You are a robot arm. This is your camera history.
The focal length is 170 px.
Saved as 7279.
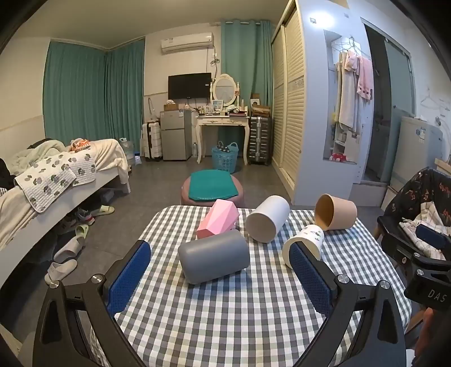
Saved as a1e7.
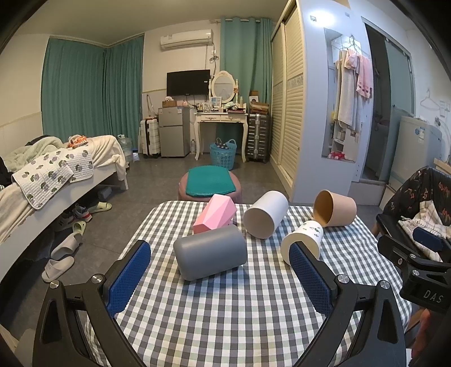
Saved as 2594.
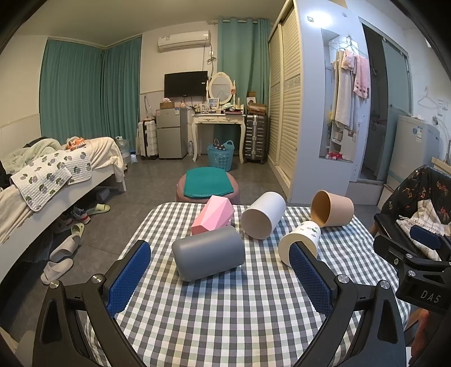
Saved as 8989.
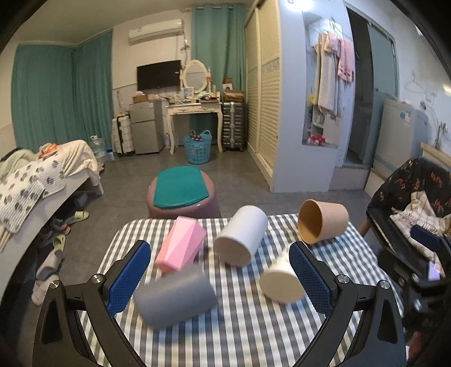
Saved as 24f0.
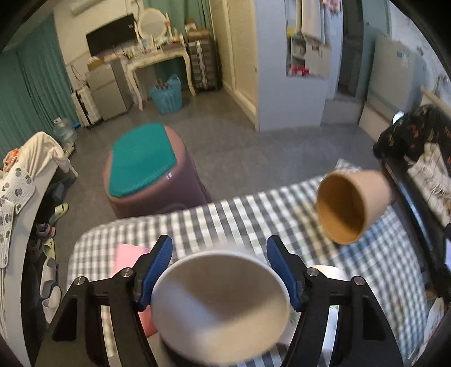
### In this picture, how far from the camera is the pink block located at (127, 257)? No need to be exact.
6 inches

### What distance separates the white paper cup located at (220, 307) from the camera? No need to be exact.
4 inches

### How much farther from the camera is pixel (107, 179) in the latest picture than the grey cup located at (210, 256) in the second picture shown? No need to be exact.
6 inches

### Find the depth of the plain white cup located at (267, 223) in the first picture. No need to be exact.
13 inches

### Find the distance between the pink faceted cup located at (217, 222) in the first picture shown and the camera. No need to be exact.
13 inches

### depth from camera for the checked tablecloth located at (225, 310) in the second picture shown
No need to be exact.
8 inches

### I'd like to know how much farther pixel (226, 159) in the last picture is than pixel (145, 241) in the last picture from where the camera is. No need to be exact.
34 inches

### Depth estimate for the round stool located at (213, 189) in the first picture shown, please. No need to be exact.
27 inches

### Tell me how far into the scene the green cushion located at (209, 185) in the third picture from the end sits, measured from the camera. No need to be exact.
27 inches

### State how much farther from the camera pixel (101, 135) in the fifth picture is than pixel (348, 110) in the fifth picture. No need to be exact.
19 inches

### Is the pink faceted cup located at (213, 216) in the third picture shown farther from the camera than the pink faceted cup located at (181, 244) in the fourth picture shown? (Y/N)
Y

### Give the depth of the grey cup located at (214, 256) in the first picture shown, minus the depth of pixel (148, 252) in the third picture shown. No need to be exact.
5 inches

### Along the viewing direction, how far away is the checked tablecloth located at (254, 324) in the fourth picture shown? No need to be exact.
7 inches

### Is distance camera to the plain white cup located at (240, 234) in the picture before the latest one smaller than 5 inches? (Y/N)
N

